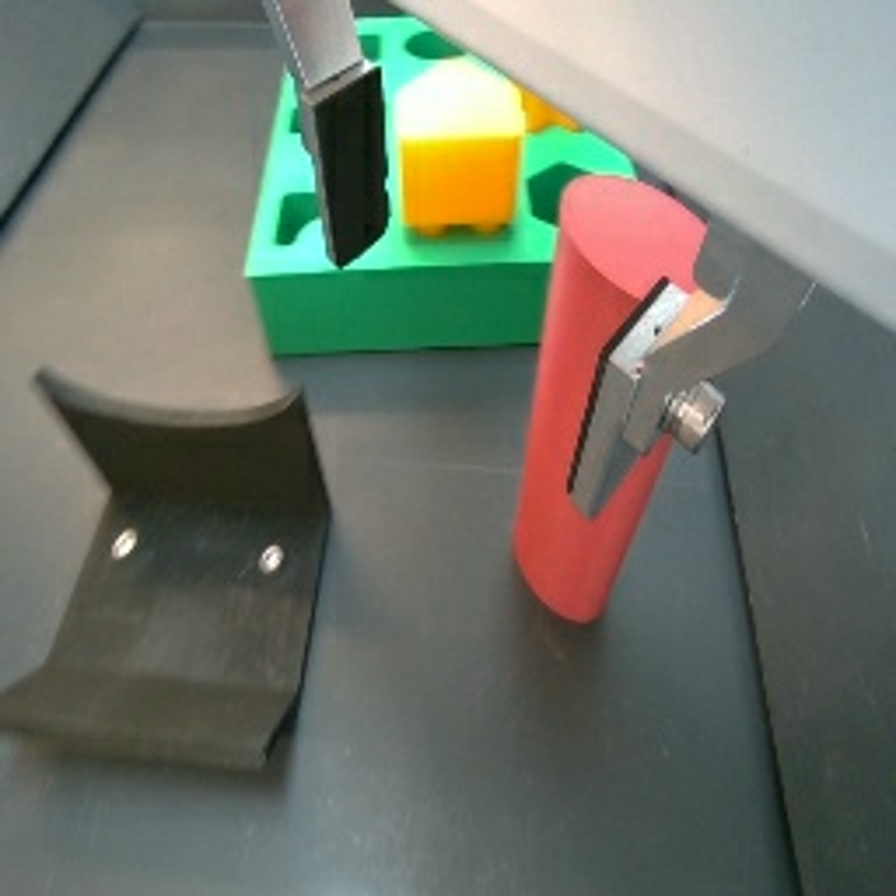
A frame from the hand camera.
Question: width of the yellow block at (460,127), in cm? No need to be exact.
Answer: 6

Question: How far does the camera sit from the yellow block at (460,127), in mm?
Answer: 268

